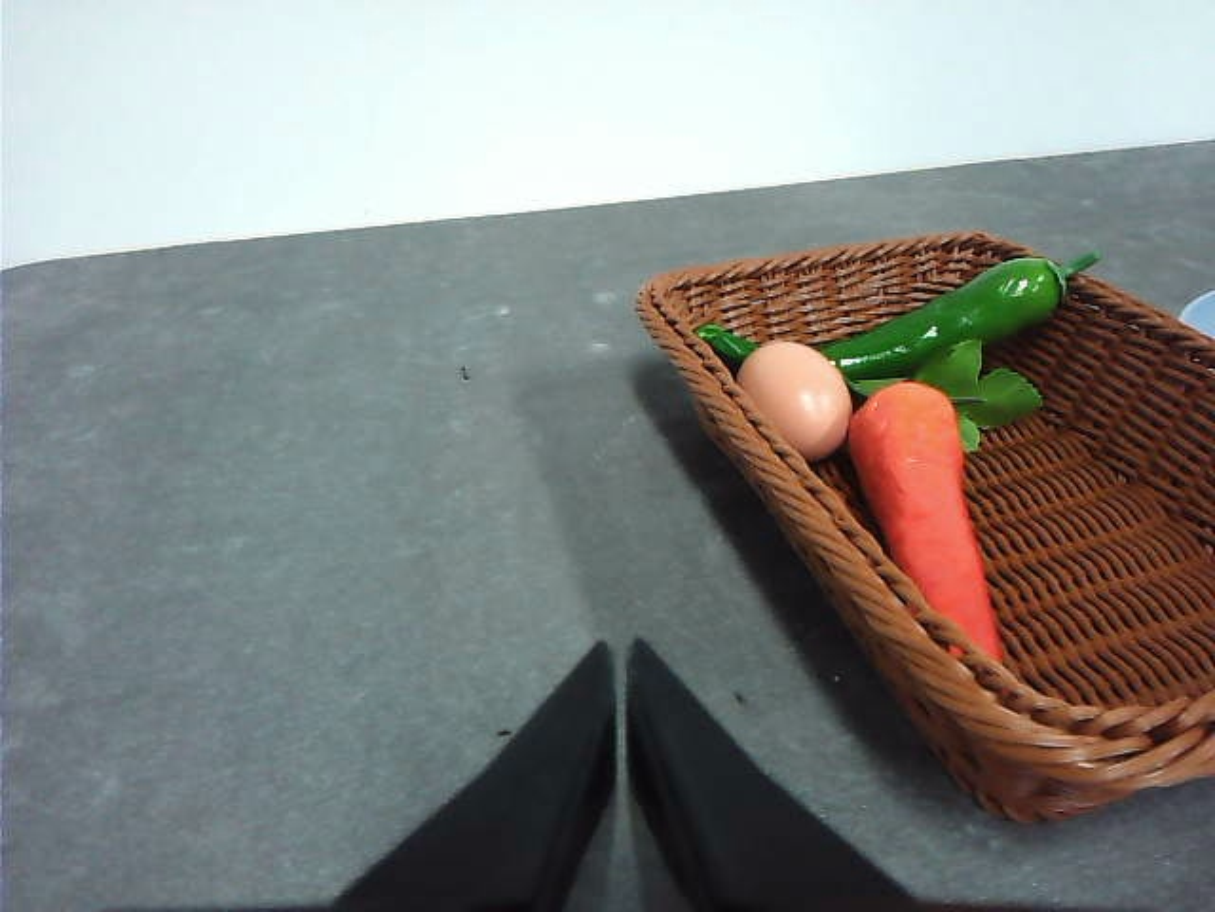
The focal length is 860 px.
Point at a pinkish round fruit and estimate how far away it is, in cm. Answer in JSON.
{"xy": [794, 396], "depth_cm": 34.1}
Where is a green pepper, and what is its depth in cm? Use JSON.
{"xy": [959, 320], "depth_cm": 38.6}
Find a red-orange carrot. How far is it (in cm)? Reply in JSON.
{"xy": [925, 500], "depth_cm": 28.5}
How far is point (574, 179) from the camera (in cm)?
69.8
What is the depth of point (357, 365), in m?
0.49
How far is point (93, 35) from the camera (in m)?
0.57
